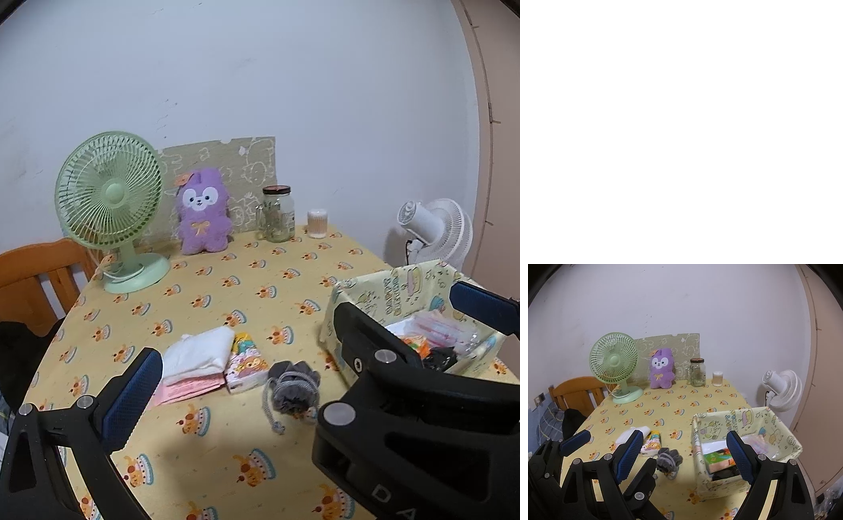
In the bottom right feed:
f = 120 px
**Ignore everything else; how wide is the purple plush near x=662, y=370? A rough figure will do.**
Around 12 cm

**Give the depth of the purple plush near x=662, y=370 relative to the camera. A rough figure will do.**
Around 60 cm

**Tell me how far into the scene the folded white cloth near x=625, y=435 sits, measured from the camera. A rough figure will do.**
Around 28 cm

